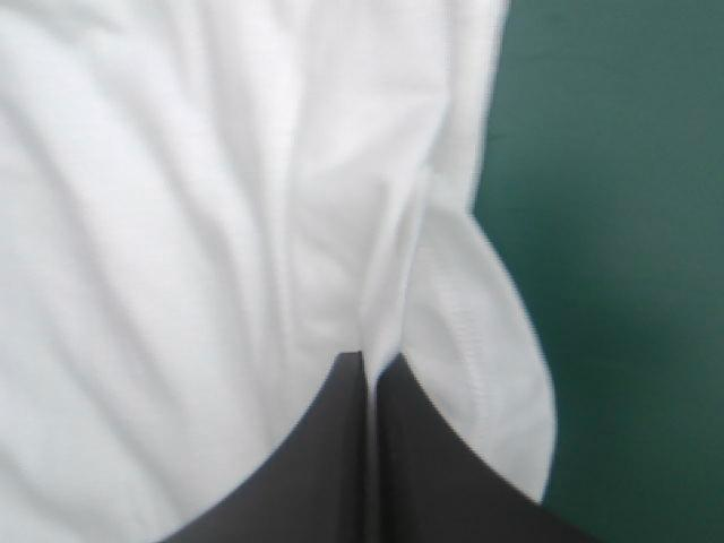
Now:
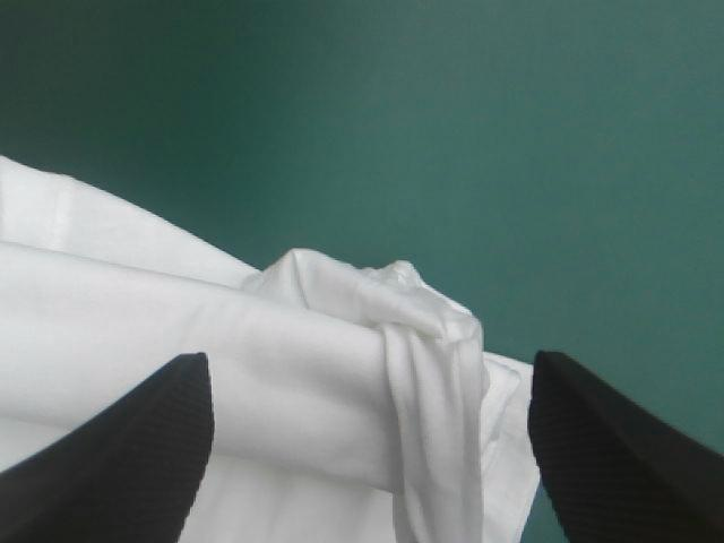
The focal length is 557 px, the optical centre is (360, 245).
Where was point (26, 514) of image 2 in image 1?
on the gripper
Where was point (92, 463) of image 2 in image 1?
on the gripper
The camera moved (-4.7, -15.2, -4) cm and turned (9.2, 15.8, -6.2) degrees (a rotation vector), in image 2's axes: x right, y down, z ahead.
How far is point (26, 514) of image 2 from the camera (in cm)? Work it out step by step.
In image 1: it moves with the camera, so can't triangulate
Depth by eye: about 6.5 cm
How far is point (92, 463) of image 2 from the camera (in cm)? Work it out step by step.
In image 1: it moves with the camera, so can't triangulate
Depth by eye: about 7.8 cm
